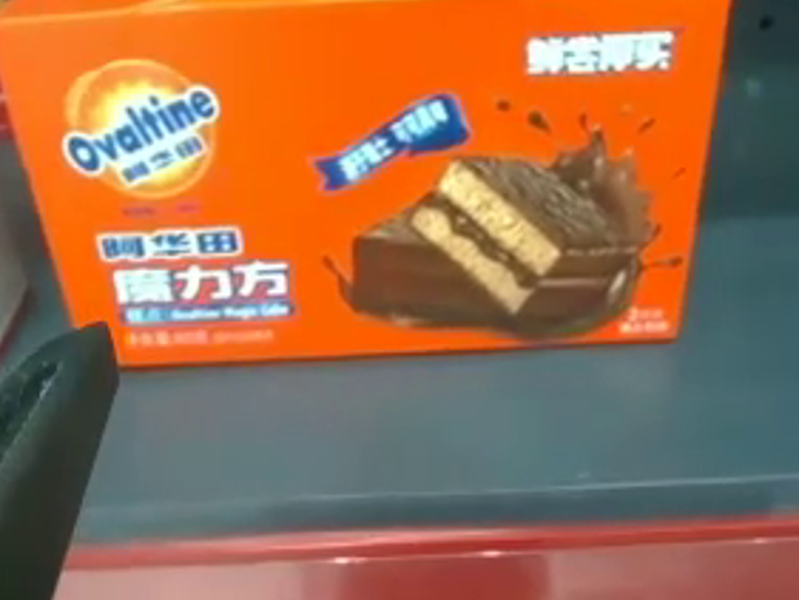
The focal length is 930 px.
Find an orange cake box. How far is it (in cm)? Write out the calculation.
Pixel: (362, 152)
Opposite edges: (30, 173), (706, 139)
Span in pixels = sqrt((706 - 30)**2 + (173 - 139)**2) = 677 px
Real span ~ 17.1 cm
Depth = focal length * real span / span in pixels = 930 * 17.1 / 677 = 23.5 cm
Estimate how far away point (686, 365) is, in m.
0.261
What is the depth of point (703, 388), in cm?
25.3
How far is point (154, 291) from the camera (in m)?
0.259
